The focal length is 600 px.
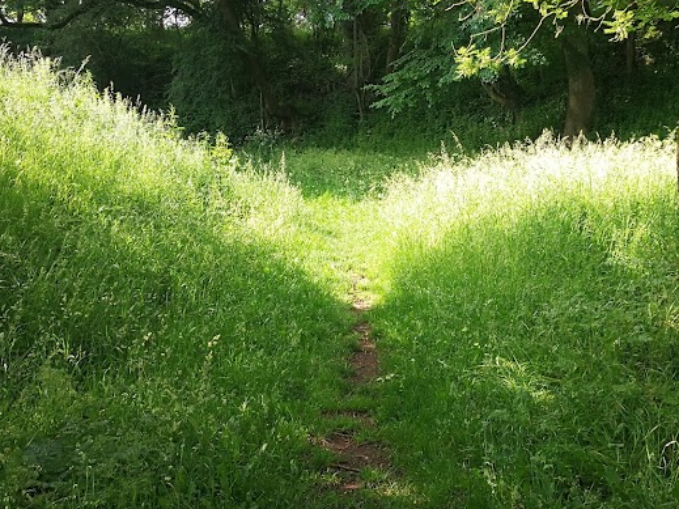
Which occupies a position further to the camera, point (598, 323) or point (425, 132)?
point (425, 132)

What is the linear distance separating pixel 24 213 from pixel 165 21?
2764cm

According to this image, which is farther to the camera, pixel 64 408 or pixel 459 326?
pixel 459 326

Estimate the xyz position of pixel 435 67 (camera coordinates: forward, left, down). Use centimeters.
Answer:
(1819, -295, -575)

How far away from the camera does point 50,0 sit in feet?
85.3

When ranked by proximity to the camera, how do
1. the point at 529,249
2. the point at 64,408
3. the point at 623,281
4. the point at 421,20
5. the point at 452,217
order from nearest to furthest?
the point at 64,408 → the point at 623,281 → the point at 529,249 → the point at 452,217 → the point at 421,20

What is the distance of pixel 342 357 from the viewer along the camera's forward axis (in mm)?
5756

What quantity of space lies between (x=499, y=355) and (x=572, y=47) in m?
13.1

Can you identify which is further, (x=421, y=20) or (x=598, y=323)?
(x=421, y=20)

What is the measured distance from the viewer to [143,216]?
6.57 metres

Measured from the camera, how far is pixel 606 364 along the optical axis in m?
4.16

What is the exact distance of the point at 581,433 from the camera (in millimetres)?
3661

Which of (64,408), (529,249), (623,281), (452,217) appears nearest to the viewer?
(64,408)

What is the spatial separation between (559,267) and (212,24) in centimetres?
2305

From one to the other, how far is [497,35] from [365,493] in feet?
50.4

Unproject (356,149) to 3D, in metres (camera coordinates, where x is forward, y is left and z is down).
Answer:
(23.40, -0.69, -4.11)

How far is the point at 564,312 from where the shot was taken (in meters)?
5.10

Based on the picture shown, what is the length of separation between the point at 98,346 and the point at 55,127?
3773mm

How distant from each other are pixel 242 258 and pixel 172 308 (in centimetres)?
174

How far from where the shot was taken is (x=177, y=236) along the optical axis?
646 centimetres

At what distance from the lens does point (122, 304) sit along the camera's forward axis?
191 inches

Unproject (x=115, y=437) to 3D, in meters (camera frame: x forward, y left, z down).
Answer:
(3.30, 1.20, 0.99)

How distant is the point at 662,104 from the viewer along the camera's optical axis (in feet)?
56.5
